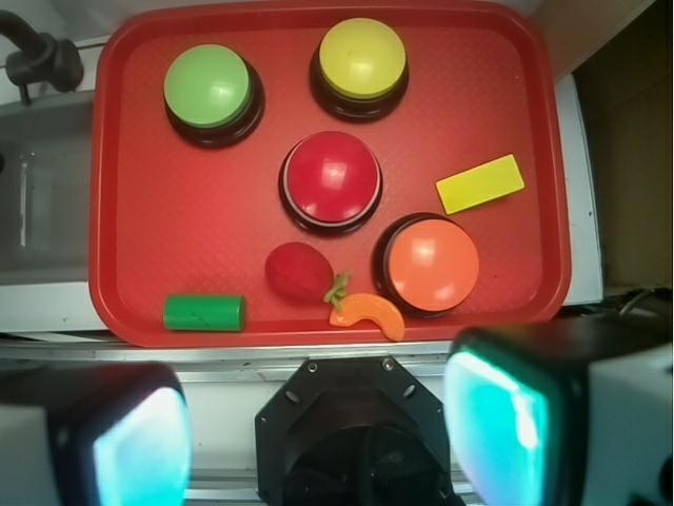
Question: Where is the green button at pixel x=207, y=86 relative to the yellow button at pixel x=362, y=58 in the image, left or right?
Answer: left

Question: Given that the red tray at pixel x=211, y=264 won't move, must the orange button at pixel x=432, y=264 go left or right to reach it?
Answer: left

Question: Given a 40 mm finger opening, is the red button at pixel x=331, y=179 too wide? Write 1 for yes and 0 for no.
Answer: 1

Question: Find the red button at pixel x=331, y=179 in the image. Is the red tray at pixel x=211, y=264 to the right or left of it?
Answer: left

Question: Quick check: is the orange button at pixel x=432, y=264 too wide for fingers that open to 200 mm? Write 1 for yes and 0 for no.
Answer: 0

